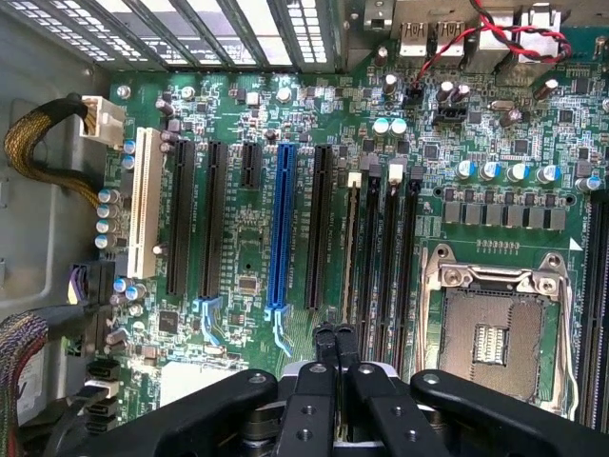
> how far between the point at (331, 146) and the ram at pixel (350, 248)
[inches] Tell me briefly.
Estimated: 2.2 inches.
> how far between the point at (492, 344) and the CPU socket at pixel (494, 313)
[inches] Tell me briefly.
Estimated: 0.6 inches.
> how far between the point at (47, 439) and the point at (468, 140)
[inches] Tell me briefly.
Estimated: 11.6 inches.
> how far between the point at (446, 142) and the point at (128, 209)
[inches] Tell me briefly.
Estimated: 7.4 inches.
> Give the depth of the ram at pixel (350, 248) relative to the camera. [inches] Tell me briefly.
8.0 inches or so.
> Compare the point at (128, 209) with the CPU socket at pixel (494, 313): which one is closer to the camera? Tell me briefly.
The CPU socket at pixel (494, 313) is nearer.
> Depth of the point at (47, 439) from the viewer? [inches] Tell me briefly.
8.5 inches.
